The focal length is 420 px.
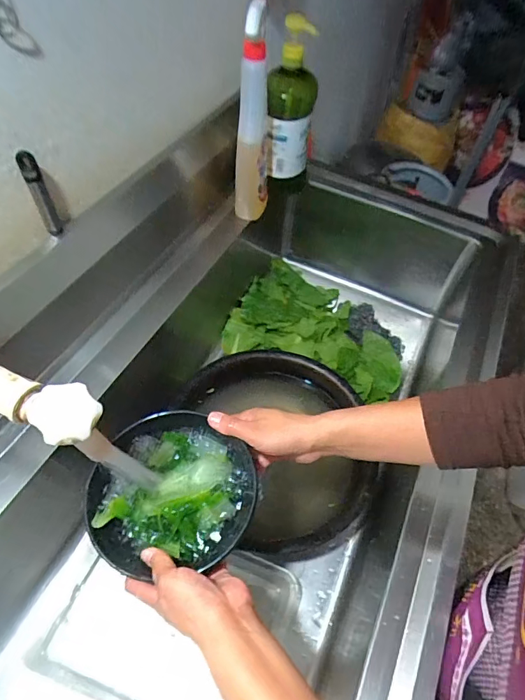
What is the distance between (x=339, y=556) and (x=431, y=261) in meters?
0.673

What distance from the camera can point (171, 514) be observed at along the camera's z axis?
1.421 feet

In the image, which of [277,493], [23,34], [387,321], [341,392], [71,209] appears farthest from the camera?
[387,321]

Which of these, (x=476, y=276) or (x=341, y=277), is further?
(x=341, y=277)

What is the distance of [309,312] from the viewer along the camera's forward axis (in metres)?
0.971

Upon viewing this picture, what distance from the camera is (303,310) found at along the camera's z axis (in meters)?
0.968

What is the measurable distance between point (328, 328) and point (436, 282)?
0.298 m

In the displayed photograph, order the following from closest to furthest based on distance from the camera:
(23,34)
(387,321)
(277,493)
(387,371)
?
(23,34)
(277,493)
(387,371)
(387,321)

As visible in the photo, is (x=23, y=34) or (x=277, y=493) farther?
(x=277, y=493)

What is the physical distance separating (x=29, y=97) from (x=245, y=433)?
16.33 inches

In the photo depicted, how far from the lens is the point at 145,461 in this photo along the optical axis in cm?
47.4

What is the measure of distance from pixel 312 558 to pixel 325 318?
1.683 ft

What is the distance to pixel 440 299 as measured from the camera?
3.209 feet

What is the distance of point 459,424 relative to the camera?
391mm

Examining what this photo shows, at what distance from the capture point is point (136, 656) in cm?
59.1

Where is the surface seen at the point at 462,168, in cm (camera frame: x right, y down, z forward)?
(100.3, -90.1, 213.2)

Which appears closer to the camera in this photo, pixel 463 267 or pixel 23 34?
pixel 23 34

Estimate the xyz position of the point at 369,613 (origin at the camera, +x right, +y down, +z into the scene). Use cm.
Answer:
(16.5, 40.4, 62.2)

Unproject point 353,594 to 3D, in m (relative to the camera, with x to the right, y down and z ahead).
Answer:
(0.143, 0.383, 0.640)

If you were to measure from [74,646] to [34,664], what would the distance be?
0.054m

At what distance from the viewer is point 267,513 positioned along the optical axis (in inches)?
25.80

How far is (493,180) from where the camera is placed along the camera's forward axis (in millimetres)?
2377

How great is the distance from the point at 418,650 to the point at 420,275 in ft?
2.618
